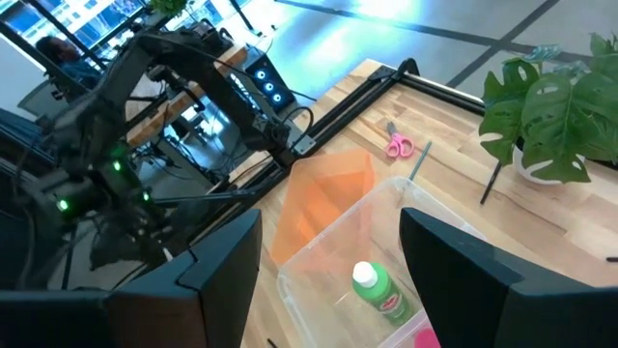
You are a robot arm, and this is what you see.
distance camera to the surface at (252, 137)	744 millimetres.
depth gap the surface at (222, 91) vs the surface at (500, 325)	595 millimetres.
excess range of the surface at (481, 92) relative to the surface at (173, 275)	1777 millimetres.
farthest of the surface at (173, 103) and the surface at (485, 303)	The surface at (173, 103).
